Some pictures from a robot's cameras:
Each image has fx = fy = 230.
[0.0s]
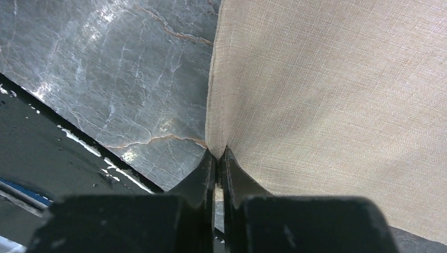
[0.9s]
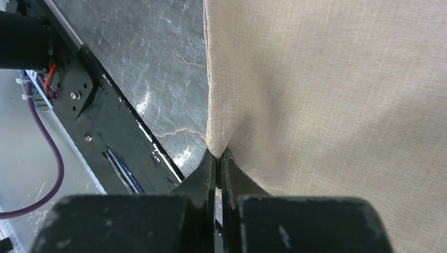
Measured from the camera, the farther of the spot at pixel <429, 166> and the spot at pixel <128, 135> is the spot at pixel <128, 135>.
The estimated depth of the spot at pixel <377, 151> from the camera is 15 cm.
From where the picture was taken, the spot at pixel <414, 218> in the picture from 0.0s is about 19 cm away.
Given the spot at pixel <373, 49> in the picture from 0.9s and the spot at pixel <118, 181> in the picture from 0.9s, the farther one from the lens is the spot at pixel <118, 181> in the picture from 0.9s.
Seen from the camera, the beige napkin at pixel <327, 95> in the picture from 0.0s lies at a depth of 14 cm.
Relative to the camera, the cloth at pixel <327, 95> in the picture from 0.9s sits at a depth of 16 cm.
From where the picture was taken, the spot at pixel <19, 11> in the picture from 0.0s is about 11 cm away.
